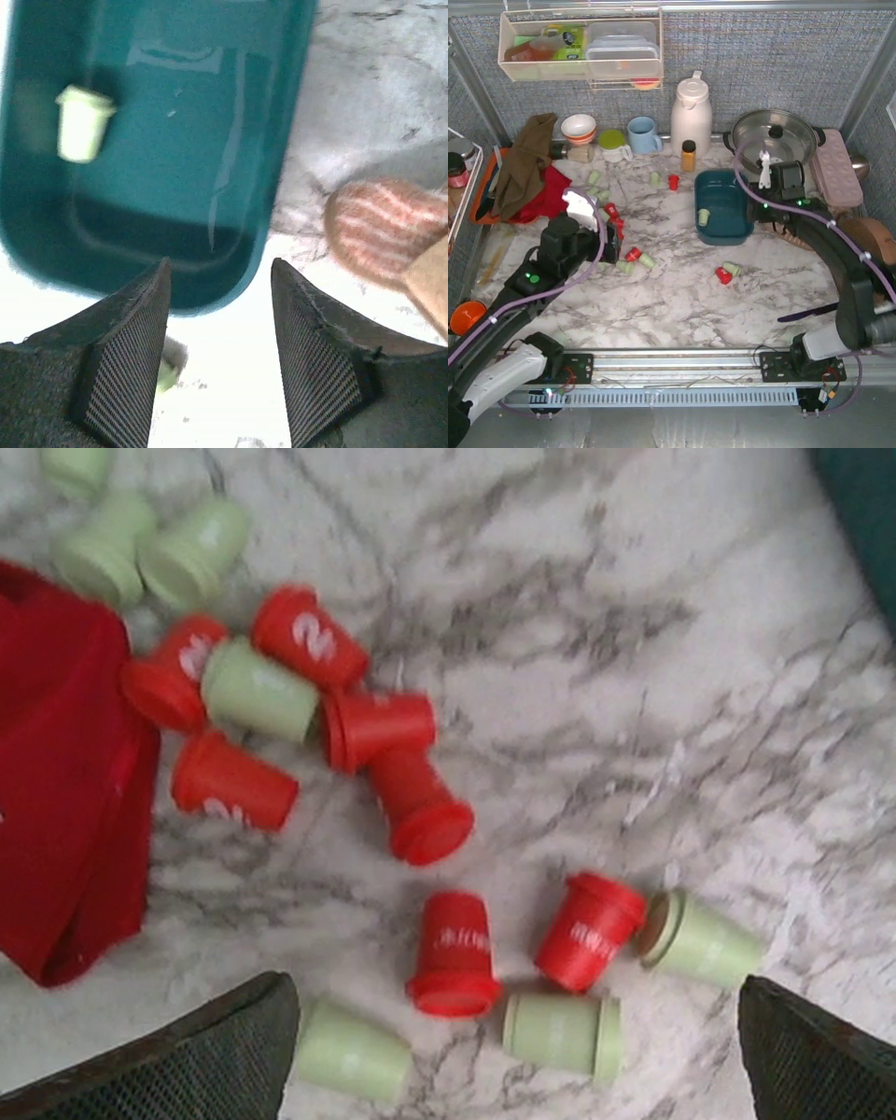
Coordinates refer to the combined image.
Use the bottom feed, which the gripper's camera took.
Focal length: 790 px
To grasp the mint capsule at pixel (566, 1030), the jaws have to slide right.
